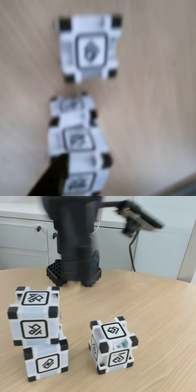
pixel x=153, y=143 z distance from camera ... 20.9 cm.
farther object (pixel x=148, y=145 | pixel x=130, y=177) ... Pixel x=130, y=177.
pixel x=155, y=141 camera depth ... 20.7 cm.
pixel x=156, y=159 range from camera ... 22.8 cm.
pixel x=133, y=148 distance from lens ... 20.9 cm.
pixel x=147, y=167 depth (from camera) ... 23.7 cm.
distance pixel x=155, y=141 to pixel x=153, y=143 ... 0.6 cm.
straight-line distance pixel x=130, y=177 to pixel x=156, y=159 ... 7.4 cm.
